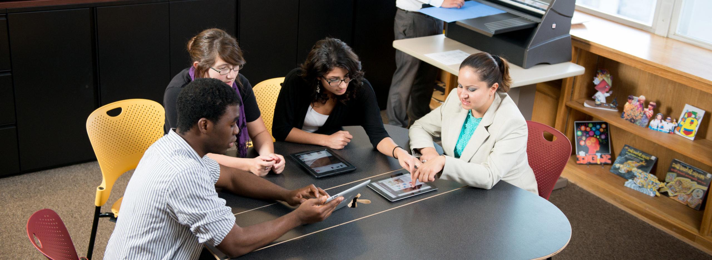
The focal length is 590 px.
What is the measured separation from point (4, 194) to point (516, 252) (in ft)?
10.3

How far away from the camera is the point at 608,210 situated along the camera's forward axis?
3.69 m

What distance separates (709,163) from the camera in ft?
10.7

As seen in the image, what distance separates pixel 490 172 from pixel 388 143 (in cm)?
47

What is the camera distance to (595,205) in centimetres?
374

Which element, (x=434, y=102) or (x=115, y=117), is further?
(x=434, y=102)

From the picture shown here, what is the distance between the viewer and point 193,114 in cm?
168

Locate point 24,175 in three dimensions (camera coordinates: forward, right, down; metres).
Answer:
(3.81, -2.14, 0.29)

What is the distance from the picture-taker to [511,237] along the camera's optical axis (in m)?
1.97

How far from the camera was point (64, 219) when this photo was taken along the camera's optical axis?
3361mm

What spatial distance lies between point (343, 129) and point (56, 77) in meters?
2.03

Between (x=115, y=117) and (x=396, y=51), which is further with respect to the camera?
(x=396, y=51)

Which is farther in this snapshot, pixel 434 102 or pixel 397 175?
pixel 434 102

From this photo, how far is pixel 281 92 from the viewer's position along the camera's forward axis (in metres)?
2.74

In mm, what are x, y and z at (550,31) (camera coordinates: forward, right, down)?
(3572, 1175, -596)

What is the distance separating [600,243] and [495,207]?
4.88 ft

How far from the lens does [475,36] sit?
386cm

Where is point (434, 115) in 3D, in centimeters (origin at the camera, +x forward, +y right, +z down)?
(276, 37, -7)

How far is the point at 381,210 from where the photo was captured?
210 cm

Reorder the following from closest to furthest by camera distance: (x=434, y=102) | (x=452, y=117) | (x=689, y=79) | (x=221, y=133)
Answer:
(x=221, y=133) → (x=452, y=117) → (x=689, y=79) → (x=434, y=102)

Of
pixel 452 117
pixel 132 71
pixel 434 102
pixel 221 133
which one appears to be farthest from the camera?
pixel 434 102

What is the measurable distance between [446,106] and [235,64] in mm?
966

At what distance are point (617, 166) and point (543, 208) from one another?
2.08 meters
